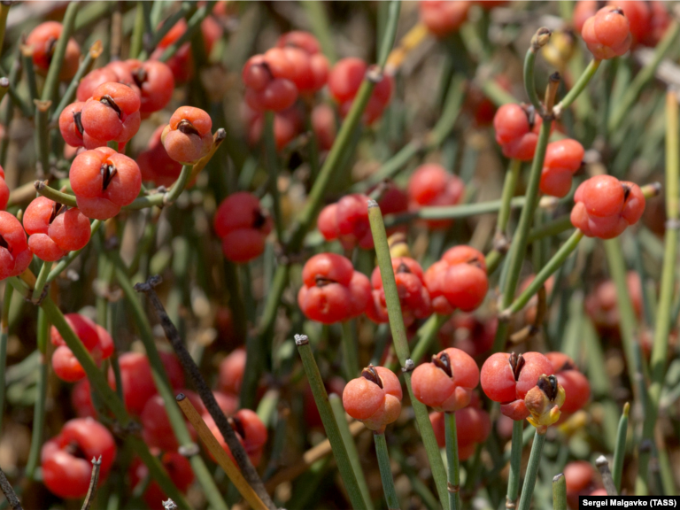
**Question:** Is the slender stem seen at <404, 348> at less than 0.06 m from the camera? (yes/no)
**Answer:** No

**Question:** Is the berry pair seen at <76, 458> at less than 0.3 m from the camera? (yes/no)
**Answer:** Yes

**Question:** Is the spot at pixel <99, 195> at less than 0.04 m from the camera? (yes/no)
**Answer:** No

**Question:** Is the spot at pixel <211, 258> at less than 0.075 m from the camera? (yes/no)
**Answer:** No

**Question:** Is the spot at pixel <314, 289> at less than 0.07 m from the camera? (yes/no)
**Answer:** No

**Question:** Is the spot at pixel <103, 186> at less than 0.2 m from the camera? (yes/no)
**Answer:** Yes

